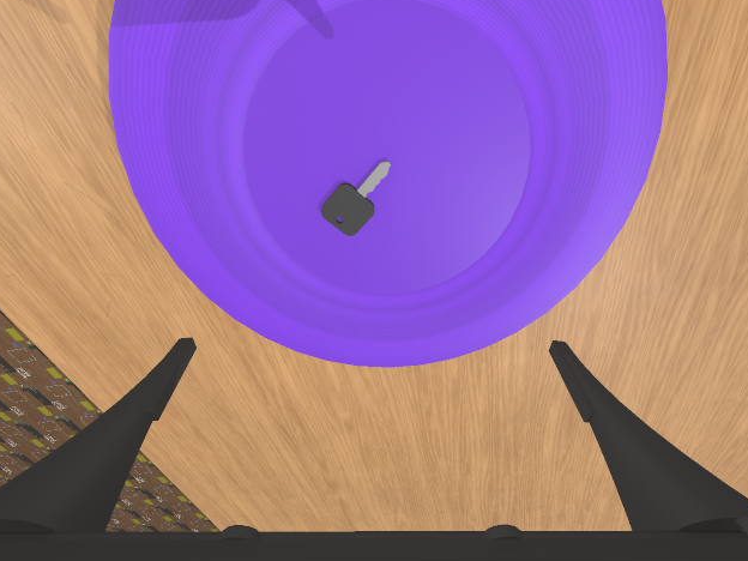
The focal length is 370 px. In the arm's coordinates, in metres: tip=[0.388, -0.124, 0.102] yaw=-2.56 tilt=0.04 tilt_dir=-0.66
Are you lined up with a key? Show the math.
Key: at (354, 203)
Going straight down, the gripper lands at: (378, 189)
Offset right in the picture ≈ -0.013 m
Offset up in the picture ≈ -0.007 m
Picture right, in the arm's axes = (cos(yaw), sin(yaw)) = (cos(-2.56), sin(-2.56)) = (-0.836, -0.549)
Picture up, in the arm's axes = (-sin(yaw), cos(yaw)) = (0.549, -0.836)
Move = offset right × picture right + offset up × picture up = -0.013 × (-0.836, -0.549) + (-0.007) × (0.549, -0.836) = (0.007, 0.013) m
New position = tip + move = (0.388, -0.124) + (0.007, 0.013) = (0.395, -0.111) m
Distance to move = √(0.007² + 0.013²) = 0.015 m
Lined up (within 0.02 m)? 0.015 < 0.02, so yes
